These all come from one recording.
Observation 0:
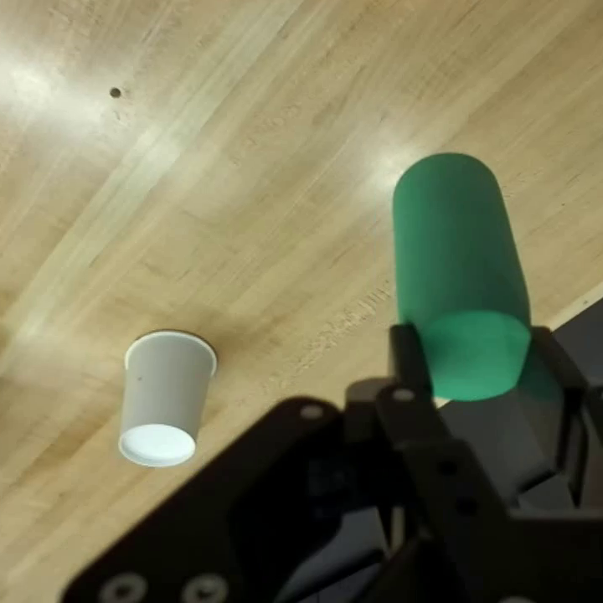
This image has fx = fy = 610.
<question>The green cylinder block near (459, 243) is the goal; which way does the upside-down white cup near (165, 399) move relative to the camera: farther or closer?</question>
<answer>closer</answer>
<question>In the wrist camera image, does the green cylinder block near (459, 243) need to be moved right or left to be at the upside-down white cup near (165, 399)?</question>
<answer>left</answer>
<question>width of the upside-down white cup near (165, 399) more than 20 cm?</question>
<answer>no</answer>
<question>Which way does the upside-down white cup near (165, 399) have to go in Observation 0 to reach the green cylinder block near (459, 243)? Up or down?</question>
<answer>up</answer>
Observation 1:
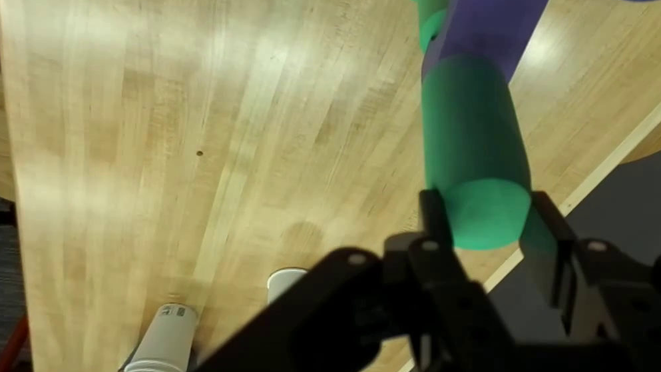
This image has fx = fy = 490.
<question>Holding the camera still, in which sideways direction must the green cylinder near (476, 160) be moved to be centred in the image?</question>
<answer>left</answer>
